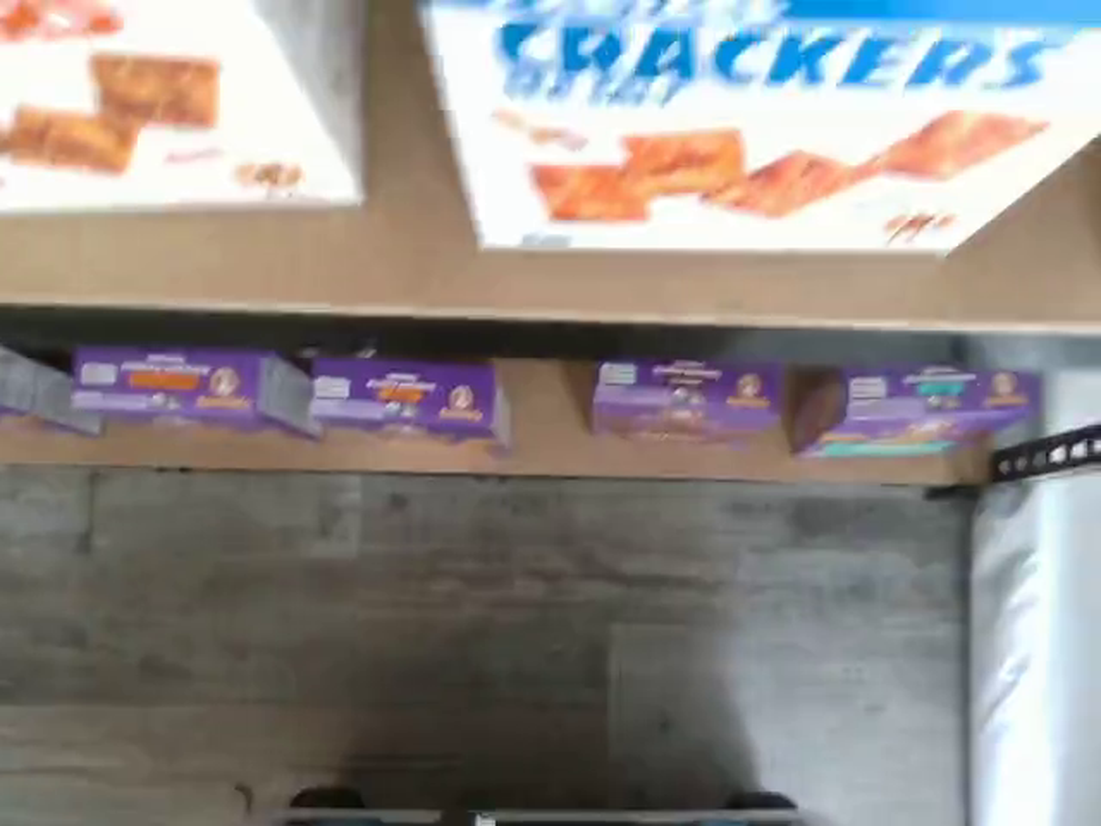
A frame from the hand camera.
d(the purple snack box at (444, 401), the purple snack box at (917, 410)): 13.5 in
